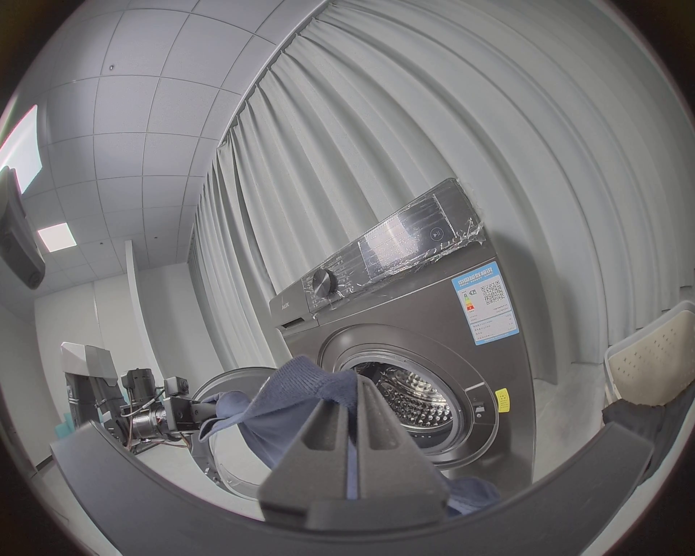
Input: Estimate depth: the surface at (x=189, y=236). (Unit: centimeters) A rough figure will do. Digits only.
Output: 279
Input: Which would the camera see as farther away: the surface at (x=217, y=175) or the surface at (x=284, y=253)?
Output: surface at (x=217, y=175)
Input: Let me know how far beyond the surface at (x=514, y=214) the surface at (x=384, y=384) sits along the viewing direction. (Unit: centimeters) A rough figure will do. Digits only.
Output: 18
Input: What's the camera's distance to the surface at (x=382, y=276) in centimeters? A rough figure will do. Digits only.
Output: 30
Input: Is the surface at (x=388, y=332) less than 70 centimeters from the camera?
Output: Yes
